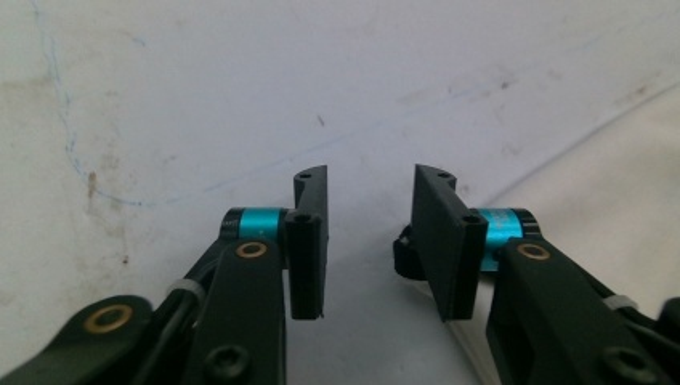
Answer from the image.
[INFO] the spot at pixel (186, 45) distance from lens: 164mm
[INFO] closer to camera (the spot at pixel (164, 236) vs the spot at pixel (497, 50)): the spot at pixel (164, 236)
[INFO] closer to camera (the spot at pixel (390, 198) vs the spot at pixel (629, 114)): the spot at pixel (390, 198)
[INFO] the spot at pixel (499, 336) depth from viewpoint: 75mm
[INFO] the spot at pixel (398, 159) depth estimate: 140mm
